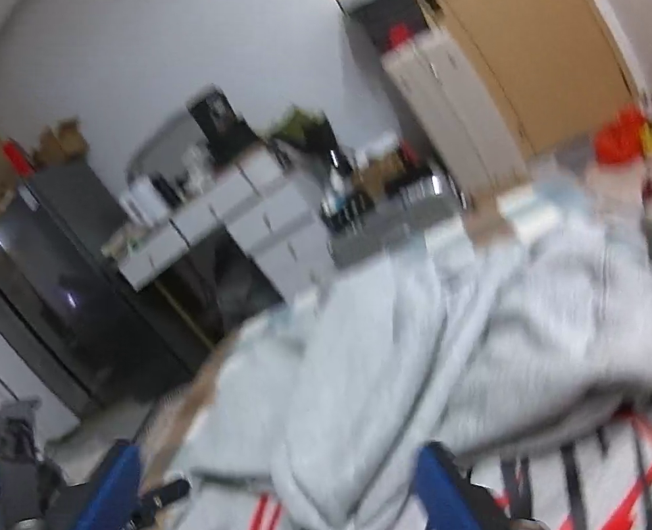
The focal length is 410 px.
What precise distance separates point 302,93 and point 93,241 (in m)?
1.223

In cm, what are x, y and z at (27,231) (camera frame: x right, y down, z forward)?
(-148.5, -23.8, 163.9)

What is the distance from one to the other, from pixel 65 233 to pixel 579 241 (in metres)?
1.964

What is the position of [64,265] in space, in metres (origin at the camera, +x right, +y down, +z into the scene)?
(-1.272, -0.047, 1.690)

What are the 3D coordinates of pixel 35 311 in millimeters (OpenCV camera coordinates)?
(-1730, 209, 1951)

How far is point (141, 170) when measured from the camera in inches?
75.54

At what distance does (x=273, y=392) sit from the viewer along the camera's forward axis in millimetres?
364

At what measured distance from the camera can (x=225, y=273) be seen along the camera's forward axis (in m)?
1.892

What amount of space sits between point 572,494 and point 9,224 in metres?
2.333

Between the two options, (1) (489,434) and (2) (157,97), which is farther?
(2) (157,97)

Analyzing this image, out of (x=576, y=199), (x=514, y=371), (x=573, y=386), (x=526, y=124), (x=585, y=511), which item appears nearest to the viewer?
(x=585, y=511)

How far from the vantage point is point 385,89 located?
68.17 inches

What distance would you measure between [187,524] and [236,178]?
4.457 feet

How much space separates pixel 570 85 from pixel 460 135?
2.992 ft

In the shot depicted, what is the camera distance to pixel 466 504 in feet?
0.249

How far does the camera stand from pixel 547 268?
9.89 inches

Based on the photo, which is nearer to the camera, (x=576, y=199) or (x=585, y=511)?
(x=585, y=511)

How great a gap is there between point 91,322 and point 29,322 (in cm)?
66.0

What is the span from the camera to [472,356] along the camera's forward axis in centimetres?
24.9

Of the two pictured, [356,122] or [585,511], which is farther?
[356,122]

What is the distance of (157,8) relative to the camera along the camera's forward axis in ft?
5.379

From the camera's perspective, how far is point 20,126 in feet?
6.288

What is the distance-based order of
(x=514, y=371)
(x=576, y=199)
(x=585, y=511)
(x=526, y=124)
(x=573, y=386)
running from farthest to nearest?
(x=526, y=124)
(x=576, y=199)
(x=514, y=371)
(x=573, y=386)
(x=585, y=511)
